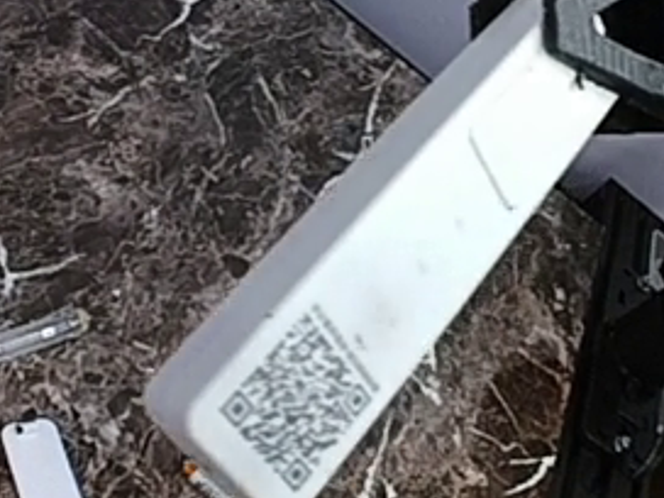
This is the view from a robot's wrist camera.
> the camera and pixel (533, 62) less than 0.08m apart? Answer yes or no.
No
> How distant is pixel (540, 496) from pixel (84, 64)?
0.391m
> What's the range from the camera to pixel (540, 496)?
0.502m
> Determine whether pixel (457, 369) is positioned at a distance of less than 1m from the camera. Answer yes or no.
Yes
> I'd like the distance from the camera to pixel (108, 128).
0.486m
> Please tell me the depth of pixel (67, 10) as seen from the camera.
0.517m
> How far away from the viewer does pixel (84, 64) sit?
0.501m
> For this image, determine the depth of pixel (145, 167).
0.486m
